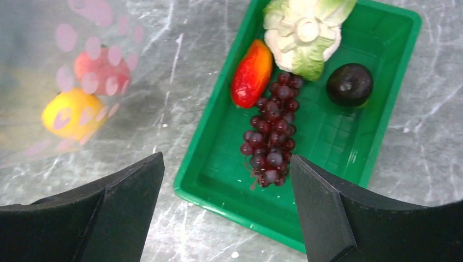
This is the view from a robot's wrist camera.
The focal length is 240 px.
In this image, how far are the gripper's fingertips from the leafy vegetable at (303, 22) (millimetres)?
261mm

